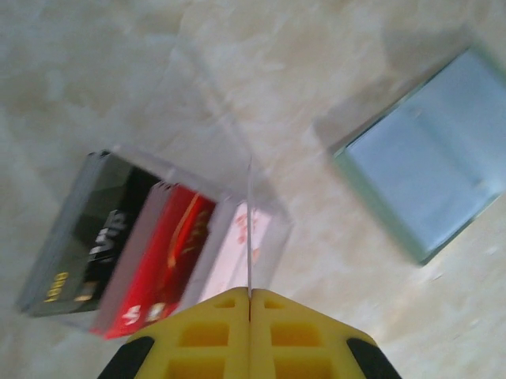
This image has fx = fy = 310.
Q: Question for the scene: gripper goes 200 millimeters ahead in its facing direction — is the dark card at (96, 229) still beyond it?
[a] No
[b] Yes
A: a
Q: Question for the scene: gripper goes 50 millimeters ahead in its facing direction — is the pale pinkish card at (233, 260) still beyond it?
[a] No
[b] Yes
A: b
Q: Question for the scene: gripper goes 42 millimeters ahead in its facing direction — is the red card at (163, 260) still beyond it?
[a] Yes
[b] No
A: a
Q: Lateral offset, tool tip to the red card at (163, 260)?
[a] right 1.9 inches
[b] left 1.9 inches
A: b
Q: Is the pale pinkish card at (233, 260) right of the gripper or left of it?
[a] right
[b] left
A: b
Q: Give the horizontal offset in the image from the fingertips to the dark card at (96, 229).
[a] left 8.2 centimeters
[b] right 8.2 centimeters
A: a
